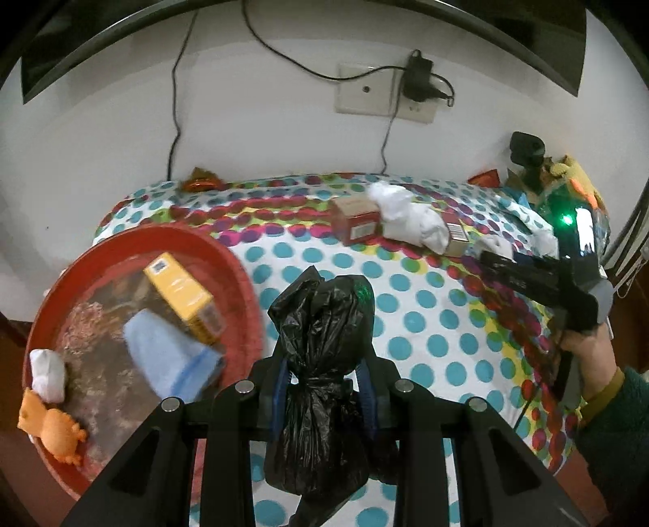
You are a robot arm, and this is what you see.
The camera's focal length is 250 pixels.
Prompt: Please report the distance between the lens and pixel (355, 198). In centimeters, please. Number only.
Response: 28.9

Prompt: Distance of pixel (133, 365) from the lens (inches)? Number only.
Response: 7.1

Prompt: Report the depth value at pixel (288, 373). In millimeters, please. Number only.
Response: 97

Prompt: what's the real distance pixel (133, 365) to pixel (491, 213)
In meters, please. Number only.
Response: 0.576

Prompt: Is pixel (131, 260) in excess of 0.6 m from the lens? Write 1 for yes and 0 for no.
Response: 0

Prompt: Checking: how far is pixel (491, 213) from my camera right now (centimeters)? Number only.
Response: 38.0

